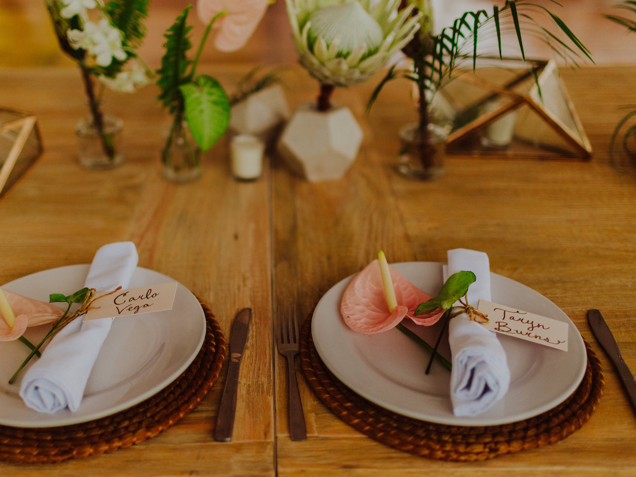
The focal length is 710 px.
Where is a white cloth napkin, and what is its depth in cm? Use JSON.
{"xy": [77, 339], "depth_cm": 73.2}
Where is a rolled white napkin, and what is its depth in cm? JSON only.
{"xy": [474, 344], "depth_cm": 70.0}
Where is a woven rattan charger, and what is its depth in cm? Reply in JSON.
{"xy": [450, 434], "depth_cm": 68.4}
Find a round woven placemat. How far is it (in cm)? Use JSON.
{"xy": [85, 431], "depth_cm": 69.2}
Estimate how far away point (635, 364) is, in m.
0.779
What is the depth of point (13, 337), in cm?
74.4
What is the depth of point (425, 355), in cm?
75.9
